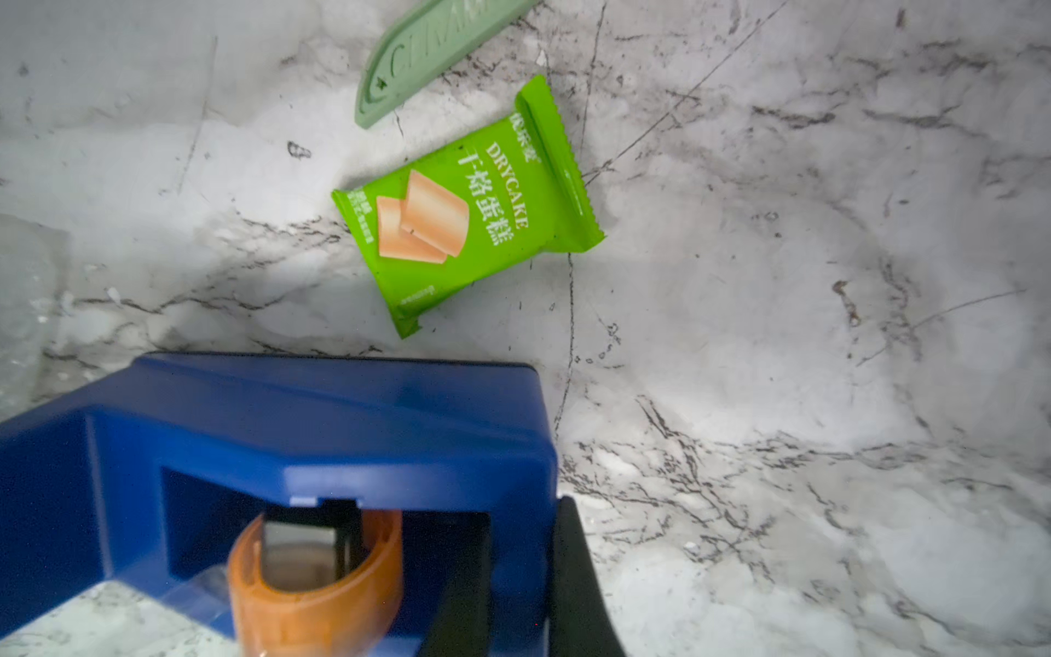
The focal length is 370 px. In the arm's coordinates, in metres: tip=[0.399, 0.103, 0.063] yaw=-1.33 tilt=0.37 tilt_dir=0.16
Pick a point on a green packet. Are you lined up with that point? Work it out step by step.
Green packet: pixel (487, 203)
Going straight down, the gripper lands at: (514, 528)
Offset right in the image: about -0.009 m
Offset up in the image: about 0.082 m
Image right, in the arm's axes = (cos(yaw), sin(yaw)) = (cos(-1.33), sin(-1.33)) = (0.238, -0.971)
Image up, in the arm's axes = (-sin(yaw), cos(yaw)) = (0.971, 0.238)
Move = offset right * image right + offset up * image up = -0.009 * (0.238, -0.971) + 0.082 * (0.971, 0.238) = (0.077, 0.028) m
Goal = tip + move = (0.399, 0.103) + (0.077, 0.028) = (0.476, 0.131) m
Distance to move = sqrt(0.077^2 + 0.028^2) = 0.082 m
Lined up (within 0.02 m)? 0.082 >= 0.02, so no
